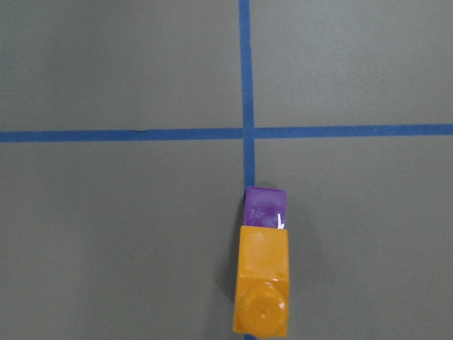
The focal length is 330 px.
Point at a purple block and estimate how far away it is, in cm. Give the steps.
Pixel: (265, 202)
Edge pixels: (245, 205), (285, 209)
Span in pixels = √((285 − 245)² + (209 − 205)²) = 40 px
Real span ≈ 3.2 cm
Depth = focal length × real span / span in pixels = 330 × 3.2 / 40 = 26.4 cm
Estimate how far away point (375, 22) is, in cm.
30.9
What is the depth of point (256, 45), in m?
0.309
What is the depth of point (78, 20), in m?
0.321
